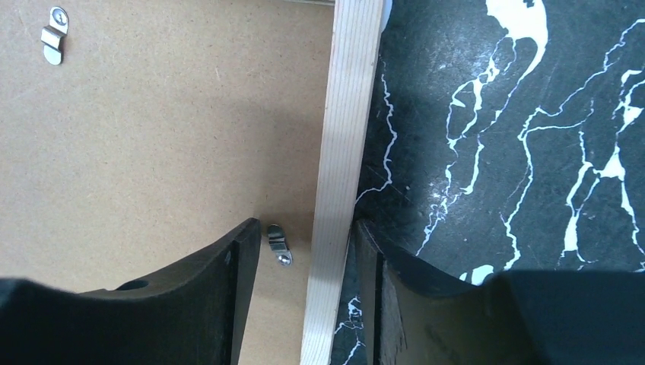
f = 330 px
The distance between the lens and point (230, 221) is 15.5 cm.
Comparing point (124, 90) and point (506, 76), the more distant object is point (124, 90).
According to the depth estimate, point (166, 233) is 16.5 cm from the camera.
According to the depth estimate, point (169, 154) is 14.7 cm from the camera.
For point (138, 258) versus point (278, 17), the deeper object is point (138, 258).
